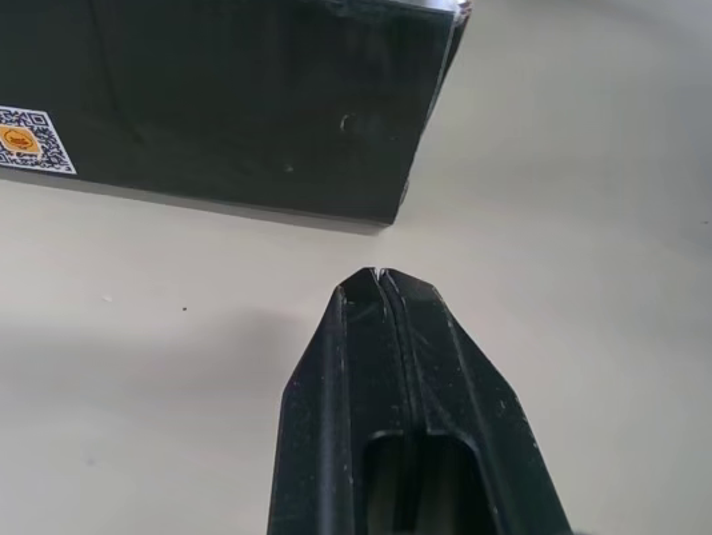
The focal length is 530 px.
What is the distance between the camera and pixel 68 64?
0.11 m

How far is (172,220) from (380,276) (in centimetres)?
7.5

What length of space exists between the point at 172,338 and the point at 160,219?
0.118ft

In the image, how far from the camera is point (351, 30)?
101mm

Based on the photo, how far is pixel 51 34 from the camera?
0.10 meters

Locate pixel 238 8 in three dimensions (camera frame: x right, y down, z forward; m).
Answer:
(-0.023, -0.049, 0.098)

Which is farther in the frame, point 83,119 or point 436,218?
point 436,218

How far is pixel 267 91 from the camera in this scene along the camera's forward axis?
0.11 metres

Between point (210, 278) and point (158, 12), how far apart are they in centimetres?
6.6

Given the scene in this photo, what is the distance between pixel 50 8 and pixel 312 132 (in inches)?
2.31

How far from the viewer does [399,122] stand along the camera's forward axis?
120mm

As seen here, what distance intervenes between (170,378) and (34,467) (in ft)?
0.11

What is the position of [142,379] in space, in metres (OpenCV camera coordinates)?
(-0.051, 0.027, 0.123)

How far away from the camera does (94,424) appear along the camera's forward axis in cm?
11.7

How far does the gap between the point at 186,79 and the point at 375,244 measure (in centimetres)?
6.9

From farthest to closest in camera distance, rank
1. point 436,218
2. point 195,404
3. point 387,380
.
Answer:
point 436,218 → point 195,404 → point 387,380

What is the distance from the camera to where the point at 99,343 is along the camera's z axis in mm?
126

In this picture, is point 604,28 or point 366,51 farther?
point 604,28

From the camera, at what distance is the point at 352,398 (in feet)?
0.21

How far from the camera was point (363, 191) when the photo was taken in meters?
0.14

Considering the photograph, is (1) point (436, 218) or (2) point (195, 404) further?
(1) point (436, 218)

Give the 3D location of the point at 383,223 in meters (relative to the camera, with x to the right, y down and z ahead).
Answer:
(0.008, -0.013, 0.154)

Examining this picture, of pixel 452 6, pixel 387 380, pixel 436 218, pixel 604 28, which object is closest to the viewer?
pixel 387 380
